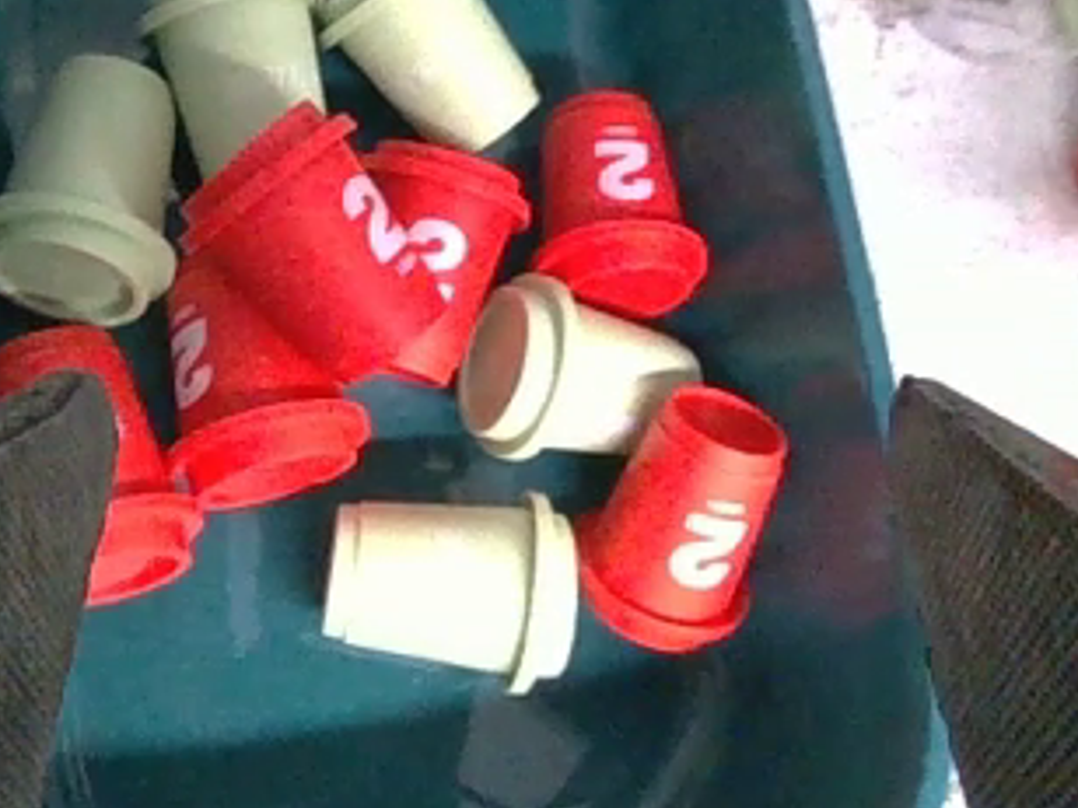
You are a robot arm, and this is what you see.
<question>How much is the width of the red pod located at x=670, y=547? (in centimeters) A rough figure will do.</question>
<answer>Maybe 3 cm.</answer>
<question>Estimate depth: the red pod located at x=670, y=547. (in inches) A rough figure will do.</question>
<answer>About 10 in.</answer>
